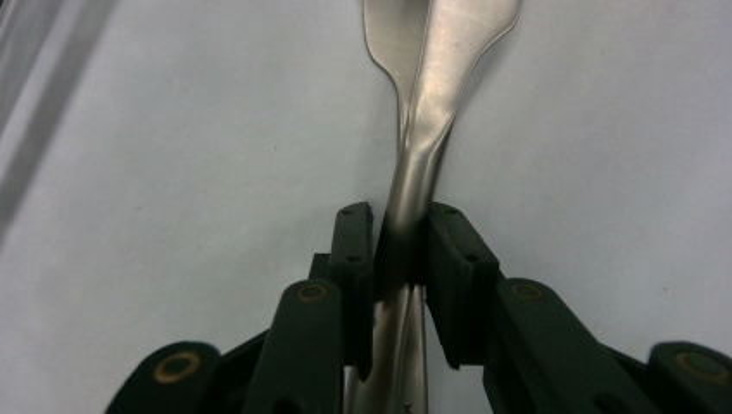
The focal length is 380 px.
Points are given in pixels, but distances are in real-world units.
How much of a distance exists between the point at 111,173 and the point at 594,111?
139 mm

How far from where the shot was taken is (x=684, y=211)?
10.7 cm

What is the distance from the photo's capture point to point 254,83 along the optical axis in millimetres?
105

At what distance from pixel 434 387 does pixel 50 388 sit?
0.380 feet

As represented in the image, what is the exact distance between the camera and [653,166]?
0.106 m

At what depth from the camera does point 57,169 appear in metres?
0.108

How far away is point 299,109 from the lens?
0.106 metres

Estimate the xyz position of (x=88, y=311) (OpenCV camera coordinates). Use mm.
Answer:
(-83, 31, 111)

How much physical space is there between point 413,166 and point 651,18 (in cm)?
7.9

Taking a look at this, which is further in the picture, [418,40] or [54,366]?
[54,366]

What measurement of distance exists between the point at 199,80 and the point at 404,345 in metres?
0.091

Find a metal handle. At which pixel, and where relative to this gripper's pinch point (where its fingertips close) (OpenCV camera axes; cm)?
(418, 173), offset (0.4, -1.6, -1.9)

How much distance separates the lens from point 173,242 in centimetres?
10.9

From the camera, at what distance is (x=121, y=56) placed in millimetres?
105

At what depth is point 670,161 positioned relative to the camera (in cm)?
10.6

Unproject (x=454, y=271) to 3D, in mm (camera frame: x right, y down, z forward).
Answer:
(17, 12, 71)
